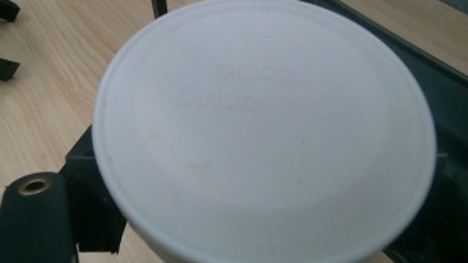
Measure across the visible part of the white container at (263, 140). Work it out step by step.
Physical size ~ 7.3 cm
Edge pixels: (93, 136), (435, 136)
Apparent size = 435 - 93 = 342 px
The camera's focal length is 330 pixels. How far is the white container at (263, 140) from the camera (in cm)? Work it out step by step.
Depth = focal length * physical size / apparent size = 330 * 7.3 / 342 = 7.0 cm
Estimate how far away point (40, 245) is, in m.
0.053
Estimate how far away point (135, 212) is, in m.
0.061
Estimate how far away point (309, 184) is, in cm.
6.5
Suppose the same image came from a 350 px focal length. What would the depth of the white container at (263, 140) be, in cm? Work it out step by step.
Depth = focal length * physical size / apparent size = 350 * 7.3 / 342 = 7.5 cm
